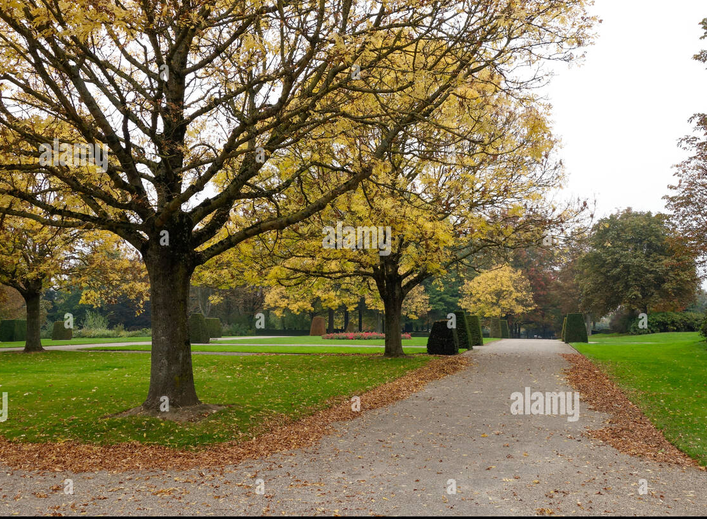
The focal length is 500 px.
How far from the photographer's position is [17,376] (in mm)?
15320

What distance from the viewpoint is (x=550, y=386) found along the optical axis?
13.4m

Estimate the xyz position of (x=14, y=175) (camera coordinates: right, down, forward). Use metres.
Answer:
(-9.73, -2.41, 14.47)

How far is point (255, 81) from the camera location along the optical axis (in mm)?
8096

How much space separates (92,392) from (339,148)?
8.55 m

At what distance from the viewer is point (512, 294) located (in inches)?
1806

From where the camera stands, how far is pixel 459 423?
939cm

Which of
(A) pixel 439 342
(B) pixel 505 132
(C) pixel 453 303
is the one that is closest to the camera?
(B) pixel 505 132

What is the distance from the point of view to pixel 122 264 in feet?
79.2

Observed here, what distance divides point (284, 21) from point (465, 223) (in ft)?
27.6

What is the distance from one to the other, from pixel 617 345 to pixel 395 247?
16399mm

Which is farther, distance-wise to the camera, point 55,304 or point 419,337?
point 55,304

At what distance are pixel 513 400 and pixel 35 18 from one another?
11.4 meters

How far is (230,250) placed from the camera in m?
14.1

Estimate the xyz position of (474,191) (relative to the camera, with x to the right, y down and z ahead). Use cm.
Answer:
(393, -220, 1622)

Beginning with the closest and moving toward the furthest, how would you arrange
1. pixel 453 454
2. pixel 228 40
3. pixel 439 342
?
pixel 453 454 < pixel 228 40 < pixel 439 342

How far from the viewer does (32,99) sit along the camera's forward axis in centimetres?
944

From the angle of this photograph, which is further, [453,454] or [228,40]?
[228,40]

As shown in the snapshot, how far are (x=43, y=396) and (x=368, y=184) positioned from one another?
9179mm

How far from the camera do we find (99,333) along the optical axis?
40.2 meters

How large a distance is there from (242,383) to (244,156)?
250 inches

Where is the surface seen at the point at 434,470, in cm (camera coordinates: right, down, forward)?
(107, 277, 649)
